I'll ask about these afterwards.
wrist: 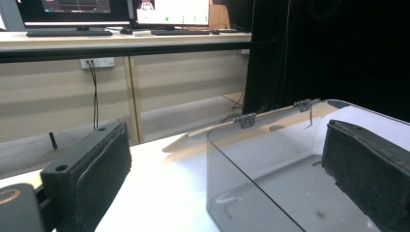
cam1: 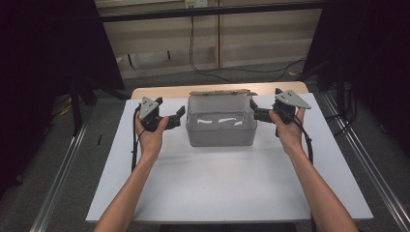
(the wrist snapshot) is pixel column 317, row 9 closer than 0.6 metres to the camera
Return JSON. {"answer": false}
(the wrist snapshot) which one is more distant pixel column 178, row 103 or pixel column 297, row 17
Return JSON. {"answer": "pixel column 178, row 103"}
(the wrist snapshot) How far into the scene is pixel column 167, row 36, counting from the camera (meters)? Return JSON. {"answer_m": 1.39}
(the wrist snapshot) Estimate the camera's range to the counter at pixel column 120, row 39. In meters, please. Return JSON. {"answer_m": 1.19}
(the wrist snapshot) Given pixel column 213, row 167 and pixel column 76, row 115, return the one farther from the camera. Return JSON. {"answer": "pixel column 76, row 115"}
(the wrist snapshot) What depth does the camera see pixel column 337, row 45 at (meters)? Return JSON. {"answer_m": 1.22}
